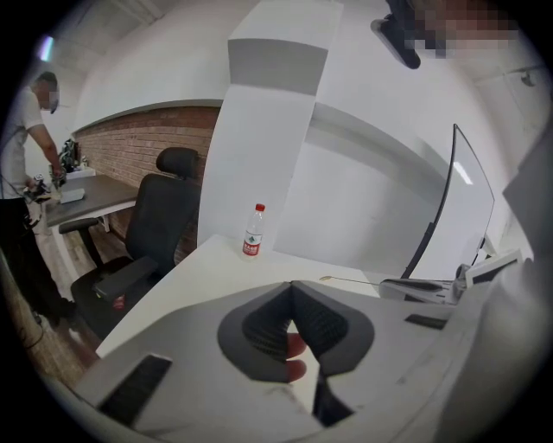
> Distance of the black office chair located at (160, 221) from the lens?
57.1 cm
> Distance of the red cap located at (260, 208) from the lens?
42.9 cm
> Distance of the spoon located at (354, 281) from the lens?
50.6 cm
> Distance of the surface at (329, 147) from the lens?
62.8 cm
